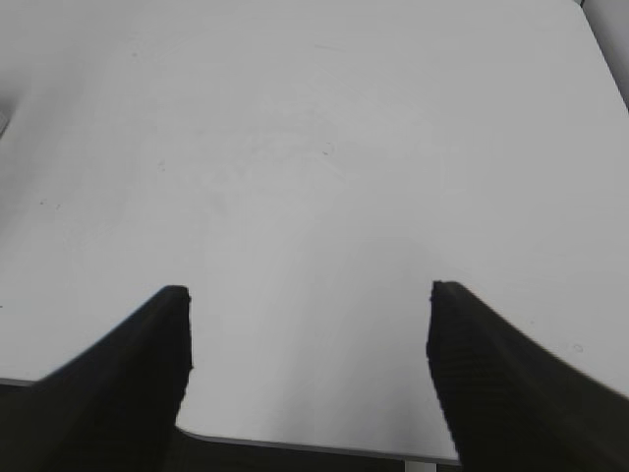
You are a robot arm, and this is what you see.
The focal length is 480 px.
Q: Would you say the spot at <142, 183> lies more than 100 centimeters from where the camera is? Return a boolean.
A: false
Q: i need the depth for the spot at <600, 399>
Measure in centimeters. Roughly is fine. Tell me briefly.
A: About 7 centimeters.
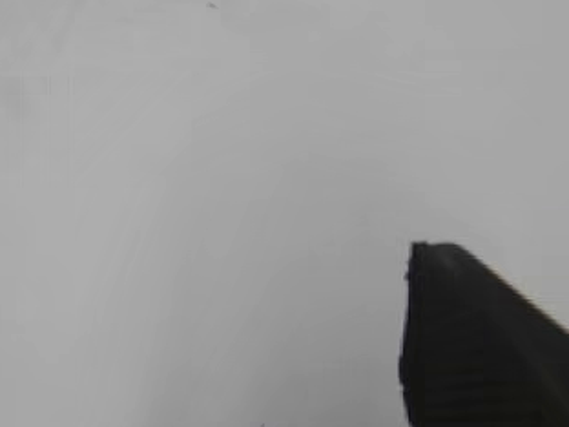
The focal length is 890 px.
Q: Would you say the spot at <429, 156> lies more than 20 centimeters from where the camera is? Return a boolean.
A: true
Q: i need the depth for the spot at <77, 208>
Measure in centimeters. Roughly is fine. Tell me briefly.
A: About 40 centimeters.
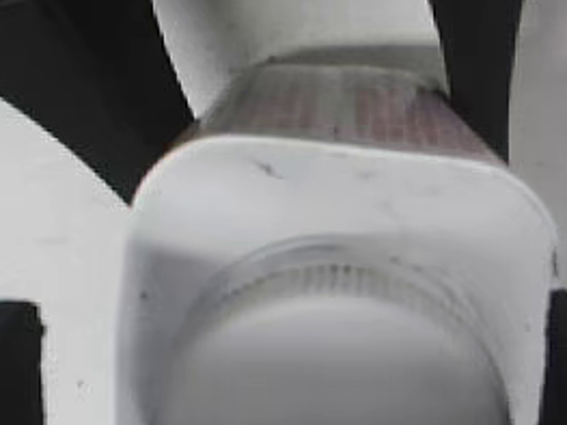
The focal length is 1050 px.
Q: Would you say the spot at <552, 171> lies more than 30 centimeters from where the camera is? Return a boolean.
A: false
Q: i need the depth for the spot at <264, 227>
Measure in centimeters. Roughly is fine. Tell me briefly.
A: About 13 centimeters.
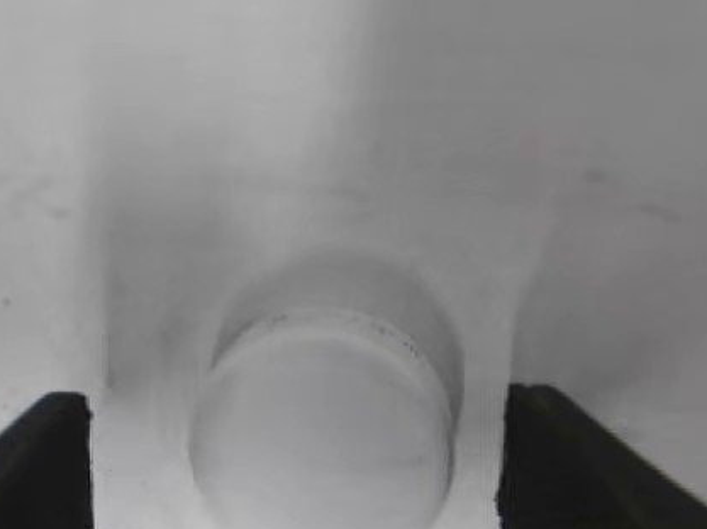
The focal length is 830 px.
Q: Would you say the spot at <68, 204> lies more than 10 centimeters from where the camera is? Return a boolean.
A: true
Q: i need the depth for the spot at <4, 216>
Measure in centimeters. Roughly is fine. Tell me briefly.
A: About 13 centimeters.
